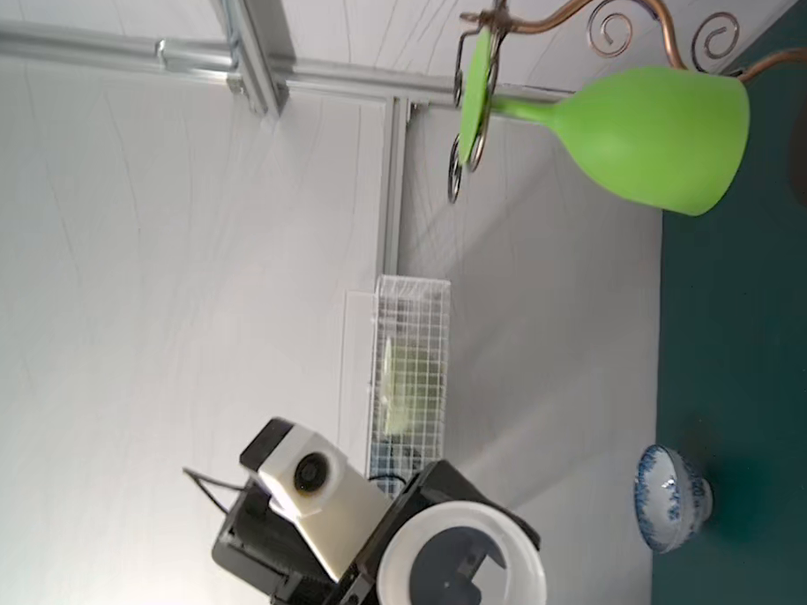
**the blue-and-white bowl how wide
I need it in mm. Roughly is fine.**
92 mm

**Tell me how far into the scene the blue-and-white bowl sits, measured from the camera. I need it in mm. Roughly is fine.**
644 mm

